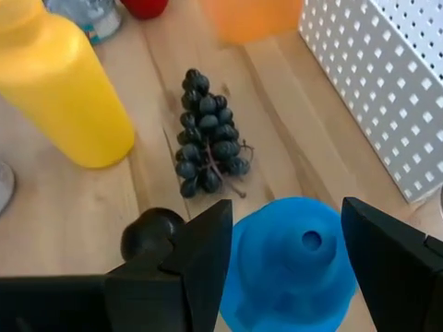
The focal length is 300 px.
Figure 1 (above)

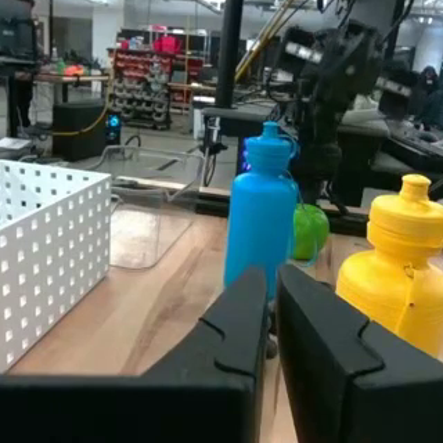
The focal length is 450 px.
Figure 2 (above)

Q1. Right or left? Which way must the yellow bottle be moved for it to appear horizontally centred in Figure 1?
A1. right

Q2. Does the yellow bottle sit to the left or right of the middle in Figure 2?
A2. right

